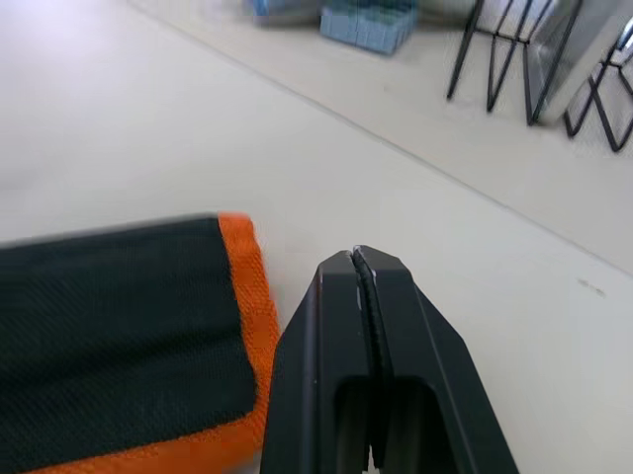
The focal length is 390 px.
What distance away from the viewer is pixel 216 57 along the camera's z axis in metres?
0.280

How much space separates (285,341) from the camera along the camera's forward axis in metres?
0.067

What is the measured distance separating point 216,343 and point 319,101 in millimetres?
182

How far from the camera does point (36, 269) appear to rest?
0.384ft

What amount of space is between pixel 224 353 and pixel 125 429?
30 millimetres

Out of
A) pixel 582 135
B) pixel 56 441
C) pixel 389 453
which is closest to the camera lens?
pixel 389 453

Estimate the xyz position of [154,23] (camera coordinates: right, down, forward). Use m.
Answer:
(-0.134, -0.175, 0.317)

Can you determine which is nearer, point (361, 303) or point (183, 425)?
point (361, 303)

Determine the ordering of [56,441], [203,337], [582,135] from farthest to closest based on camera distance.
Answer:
[582,135]
[203,337]
[56,441]

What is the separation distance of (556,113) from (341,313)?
0.842ft

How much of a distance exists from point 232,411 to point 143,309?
40mm

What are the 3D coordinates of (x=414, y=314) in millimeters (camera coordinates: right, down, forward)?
(17, 14, 67)

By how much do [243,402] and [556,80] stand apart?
268 millimetres

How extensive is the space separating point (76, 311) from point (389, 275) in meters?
0.091

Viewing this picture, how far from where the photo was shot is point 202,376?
104 millimetres

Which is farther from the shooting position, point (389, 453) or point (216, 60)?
point (216, 60)

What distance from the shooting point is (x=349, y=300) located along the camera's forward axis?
69 millimetres

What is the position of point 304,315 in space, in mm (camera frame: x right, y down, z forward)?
(-2, 15, 70)

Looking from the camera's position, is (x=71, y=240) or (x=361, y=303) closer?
(x=361, y=303)

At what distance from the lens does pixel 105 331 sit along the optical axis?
4.20 inches

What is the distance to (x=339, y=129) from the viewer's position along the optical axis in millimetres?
228

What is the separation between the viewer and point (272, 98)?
0.805 feet

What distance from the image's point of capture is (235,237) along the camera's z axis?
13.7 centimetres
